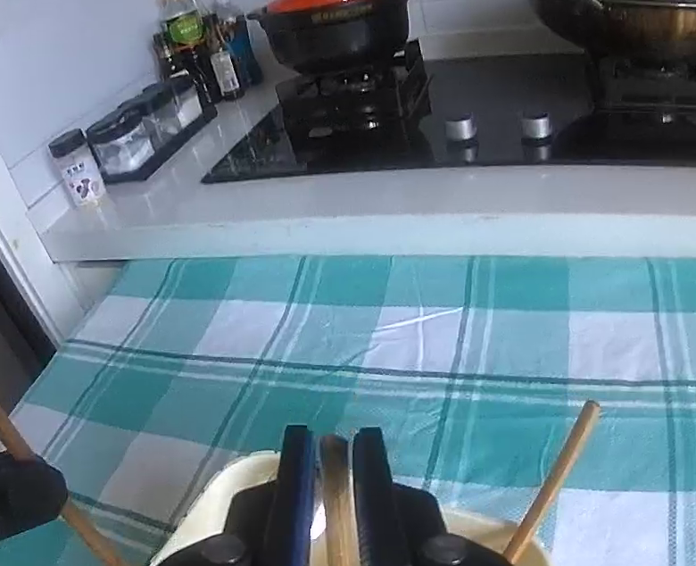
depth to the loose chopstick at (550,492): 7.4 inches
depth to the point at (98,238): 27.0 inches
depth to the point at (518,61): 33.0 inches
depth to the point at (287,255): 23.5 inches
